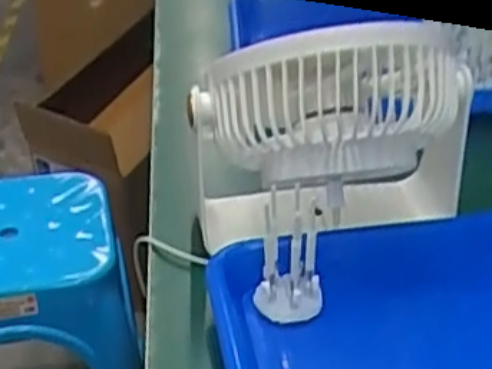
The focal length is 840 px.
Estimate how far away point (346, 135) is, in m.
0.446
